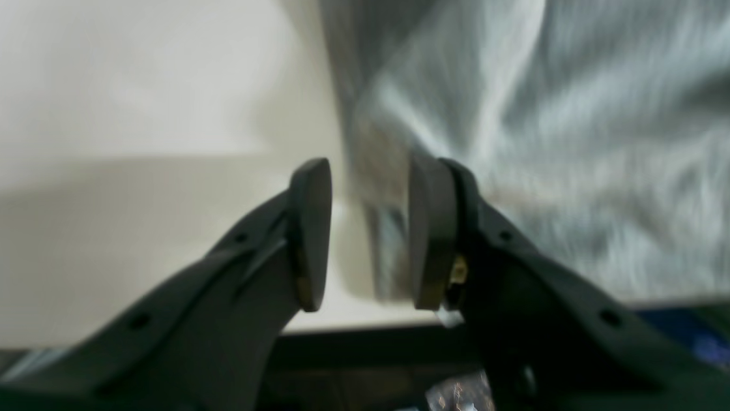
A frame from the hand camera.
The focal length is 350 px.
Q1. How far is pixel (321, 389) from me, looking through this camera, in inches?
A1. About 20.8 in.

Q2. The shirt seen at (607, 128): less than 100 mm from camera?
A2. No.

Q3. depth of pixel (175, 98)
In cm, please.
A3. About 16.1 cm.

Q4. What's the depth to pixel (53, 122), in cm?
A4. About 17.0 cm.

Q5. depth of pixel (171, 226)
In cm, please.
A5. About 18.1 cm.

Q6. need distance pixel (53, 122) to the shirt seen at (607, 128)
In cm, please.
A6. About 25.5 cm.

